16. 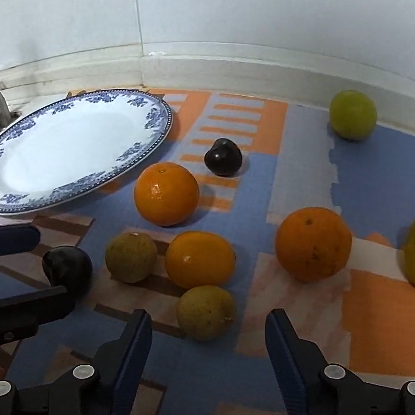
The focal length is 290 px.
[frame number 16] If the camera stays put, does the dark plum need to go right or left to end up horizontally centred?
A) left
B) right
B
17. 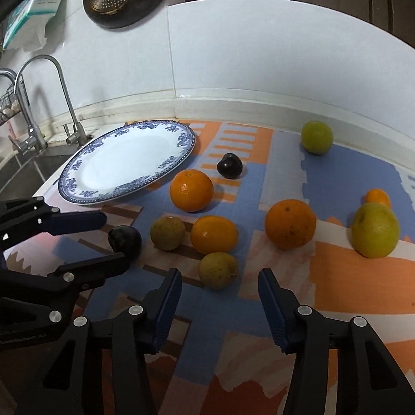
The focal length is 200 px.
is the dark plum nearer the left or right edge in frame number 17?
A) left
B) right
A
